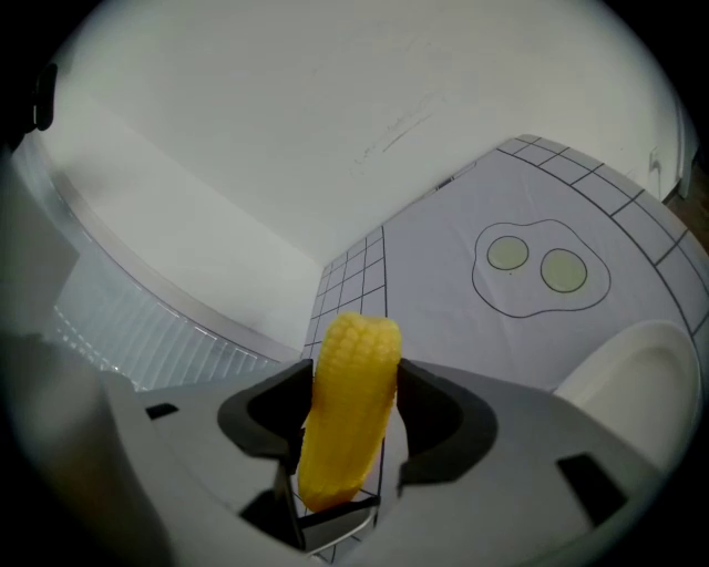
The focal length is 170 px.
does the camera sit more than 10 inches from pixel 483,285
No
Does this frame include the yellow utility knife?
No
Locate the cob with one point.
348,411
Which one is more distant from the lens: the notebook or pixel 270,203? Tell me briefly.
This photo doesn't show any notebook.
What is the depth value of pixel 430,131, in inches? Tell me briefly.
Seen from the camera, pixel 430,131 lies at a depth of 8.9 inches.
